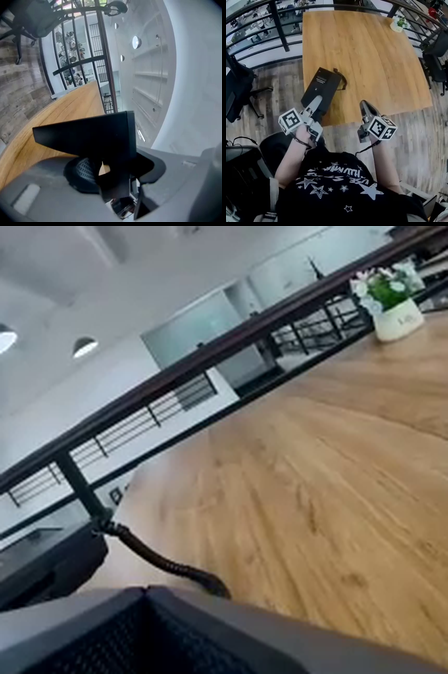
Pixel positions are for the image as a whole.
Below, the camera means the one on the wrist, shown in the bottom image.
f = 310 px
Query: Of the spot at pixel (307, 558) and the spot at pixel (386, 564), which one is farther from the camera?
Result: the spot at pixel (307, 558)
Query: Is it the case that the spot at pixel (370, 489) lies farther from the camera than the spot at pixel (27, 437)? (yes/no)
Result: no
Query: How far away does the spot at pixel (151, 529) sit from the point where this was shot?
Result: 51.6cm
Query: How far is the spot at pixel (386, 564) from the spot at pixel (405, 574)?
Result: 2.0cm
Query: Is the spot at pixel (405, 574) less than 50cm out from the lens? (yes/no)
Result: yes
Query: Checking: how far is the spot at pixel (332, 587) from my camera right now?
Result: 25.8cm
